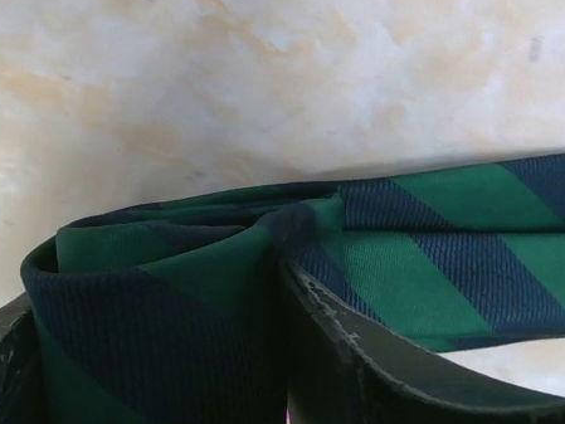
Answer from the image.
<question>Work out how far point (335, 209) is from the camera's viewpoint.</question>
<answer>16.3 cm</answer>
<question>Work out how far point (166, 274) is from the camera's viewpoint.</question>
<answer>10.1 cm</answer>
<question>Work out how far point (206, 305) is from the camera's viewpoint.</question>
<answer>10.7 cm</answer>
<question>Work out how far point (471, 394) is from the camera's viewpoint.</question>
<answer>7.0 cm</answer>
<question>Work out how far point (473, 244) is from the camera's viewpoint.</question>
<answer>18.1 cm</answer>
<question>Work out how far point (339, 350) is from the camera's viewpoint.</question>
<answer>9.2 cm</answer>
